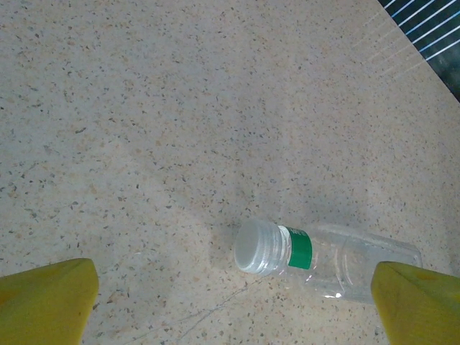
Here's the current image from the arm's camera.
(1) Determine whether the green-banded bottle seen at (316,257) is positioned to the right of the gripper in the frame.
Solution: yes
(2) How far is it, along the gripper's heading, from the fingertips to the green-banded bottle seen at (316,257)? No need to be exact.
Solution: 4 inches
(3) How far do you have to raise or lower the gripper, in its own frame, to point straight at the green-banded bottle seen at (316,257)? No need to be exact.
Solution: 3 inches down
